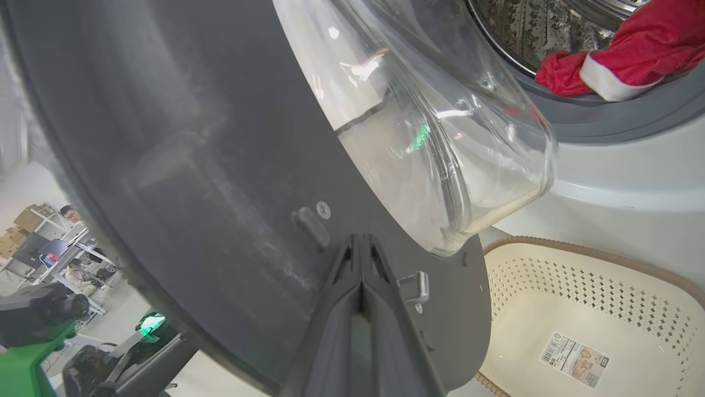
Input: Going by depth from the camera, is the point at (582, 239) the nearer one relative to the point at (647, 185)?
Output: no
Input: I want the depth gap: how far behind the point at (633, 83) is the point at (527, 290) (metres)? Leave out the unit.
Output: 0.256
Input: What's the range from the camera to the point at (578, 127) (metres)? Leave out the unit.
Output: 0.295
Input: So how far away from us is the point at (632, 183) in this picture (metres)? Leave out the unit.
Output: 0.283
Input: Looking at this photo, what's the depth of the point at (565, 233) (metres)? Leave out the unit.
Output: 0.423
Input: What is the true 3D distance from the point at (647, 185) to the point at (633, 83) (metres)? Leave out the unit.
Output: 0.106
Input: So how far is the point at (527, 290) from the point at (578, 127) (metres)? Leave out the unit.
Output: 0.337
